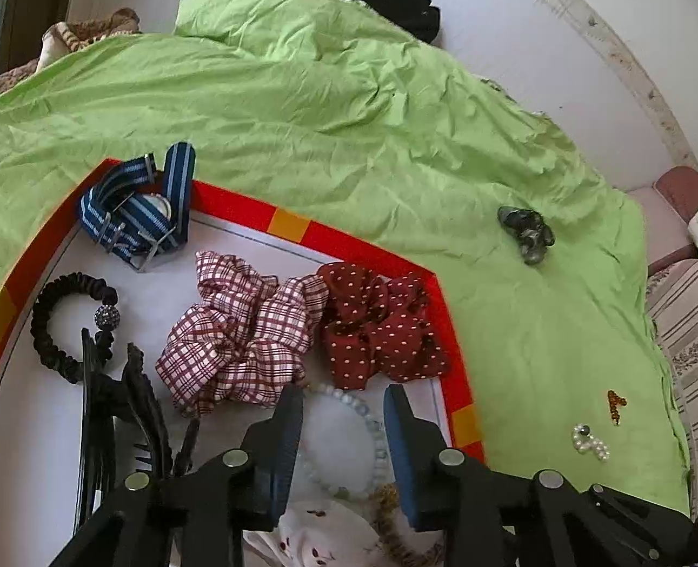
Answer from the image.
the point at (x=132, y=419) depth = 101 mm
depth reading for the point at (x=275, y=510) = 63 mm
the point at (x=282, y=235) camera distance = 227 mm
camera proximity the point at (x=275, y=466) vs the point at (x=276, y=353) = the point at (x=275, y=466)
